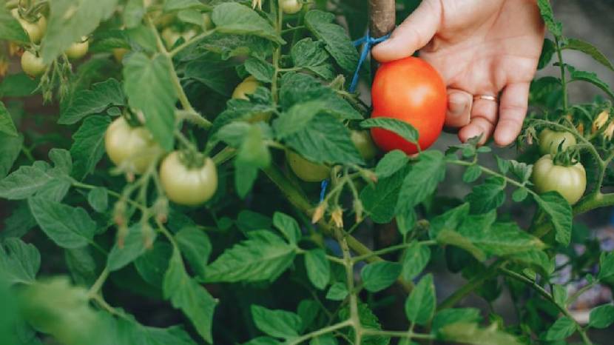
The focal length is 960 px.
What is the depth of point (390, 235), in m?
1.00
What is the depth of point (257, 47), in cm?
85.4
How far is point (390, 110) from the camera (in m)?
0.88
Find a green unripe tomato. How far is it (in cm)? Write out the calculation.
Location: (188, 181)
Edges: (160, 172), (216, 189)
Size in the image = √((216 - 160)² + (189 - 172)²) = 59 px
Actual size ≈ 4.4 cm
Distance from the camera = focal length × actual size / size in the image = 960 × 4.4 / 59 = 71.6 cm
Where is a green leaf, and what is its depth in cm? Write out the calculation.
Location: (152, 94)
Edges: (139, 52), (169, 150)
Size in the image = √((169 - 139)² + (150 - 52)²) = 102 px
Actual size ≈ 7.4 cm
Distance from the camera = focal length × actual size / size in the image = 960 × 7.4 / 102 = 69.6 cm
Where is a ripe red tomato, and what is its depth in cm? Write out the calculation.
Location: (409, 102)
Edges: (409, 57), (409, 153)
Size in the image = 153 - 57 = 96 px
Actual size ≈ 8.8 cm
Distance from the camera = focal length × actual size / size in the image = 960 × 8.8 / 96 = 88.0 cm
